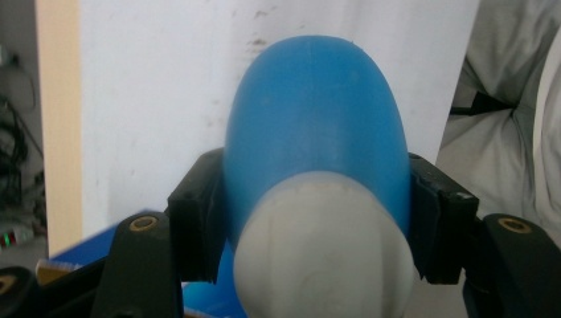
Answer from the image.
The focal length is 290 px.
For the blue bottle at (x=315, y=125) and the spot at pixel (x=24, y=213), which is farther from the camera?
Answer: the spot at pixel (x=24, y=213)
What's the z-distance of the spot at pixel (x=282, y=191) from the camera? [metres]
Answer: 0.066 m
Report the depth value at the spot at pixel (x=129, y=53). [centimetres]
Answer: 39.7 cm
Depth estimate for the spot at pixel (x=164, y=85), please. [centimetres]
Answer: 39.5 cm
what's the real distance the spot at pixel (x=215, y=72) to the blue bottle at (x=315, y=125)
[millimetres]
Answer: 331 mm
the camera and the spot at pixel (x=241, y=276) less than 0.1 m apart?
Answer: yes
